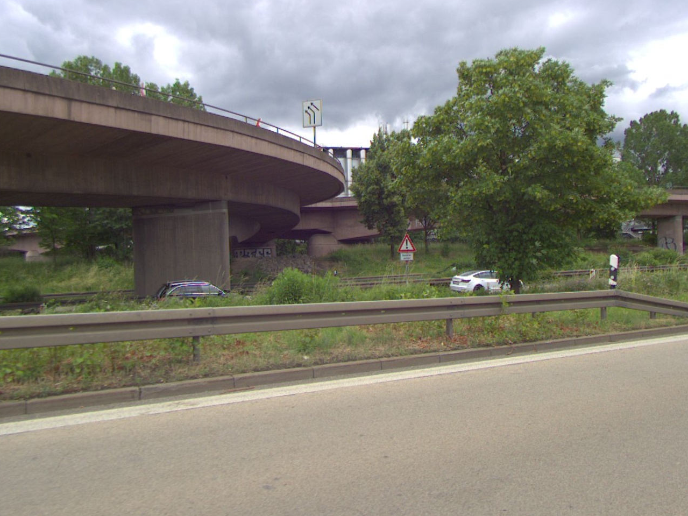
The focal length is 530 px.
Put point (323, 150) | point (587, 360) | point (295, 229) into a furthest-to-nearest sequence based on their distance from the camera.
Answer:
1. point (295, 229)
2. point (323, 150)
3. point (587, 360)

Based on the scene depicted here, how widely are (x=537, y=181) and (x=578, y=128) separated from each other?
1.93m

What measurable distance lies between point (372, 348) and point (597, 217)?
10.7 metres

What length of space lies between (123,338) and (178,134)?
50.1ft

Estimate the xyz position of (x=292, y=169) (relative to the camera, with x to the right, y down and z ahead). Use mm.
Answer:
(-3205, -5281, 32575)

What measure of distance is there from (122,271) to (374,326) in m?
37.4

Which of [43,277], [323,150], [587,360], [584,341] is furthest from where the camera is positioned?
[43,277]

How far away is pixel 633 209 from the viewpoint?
15.3 metres

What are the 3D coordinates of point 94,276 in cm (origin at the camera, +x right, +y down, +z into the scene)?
(-1948, 138, 4038)

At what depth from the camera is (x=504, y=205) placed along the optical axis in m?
17.2

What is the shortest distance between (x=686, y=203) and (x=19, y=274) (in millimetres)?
75026

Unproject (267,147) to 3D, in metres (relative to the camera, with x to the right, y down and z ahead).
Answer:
(-3.74, -5.10, 25.26)

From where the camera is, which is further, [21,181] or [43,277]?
[43,277]

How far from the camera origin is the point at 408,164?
1790 cm

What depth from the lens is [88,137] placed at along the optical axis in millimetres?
18451

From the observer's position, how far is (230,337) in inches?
319

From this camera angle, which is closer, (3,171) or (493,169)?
(493,169)

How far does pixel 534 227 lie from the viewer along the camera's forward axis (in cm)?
1583

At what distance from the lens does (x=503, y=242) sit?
16603mm

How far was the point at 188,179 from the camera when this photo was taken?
2588 centimetres

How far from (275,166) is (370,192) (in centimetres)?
2322

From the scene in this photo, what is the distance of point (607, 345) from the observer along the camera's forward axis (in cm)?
867

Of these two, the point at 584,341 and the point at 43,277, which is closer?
the point at 584,341
